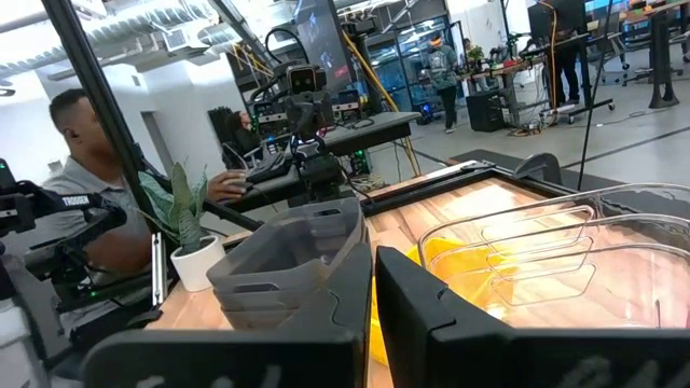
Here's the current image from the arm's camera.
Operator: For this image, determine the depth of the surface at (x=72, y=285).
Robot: roughly 0.79 m
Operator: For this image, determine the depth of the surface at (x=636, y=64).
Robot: roughly 4.62 m
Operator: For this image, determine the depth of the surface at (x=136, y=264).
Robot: roughly 0.84 m
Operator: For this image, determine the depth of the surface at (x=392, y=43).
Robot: roughly 5.01 m
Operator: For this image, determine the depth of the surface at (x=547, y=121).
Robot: roughly 4.29 m
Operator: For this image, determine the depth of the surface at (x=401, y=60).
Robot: roughly 5.04 m
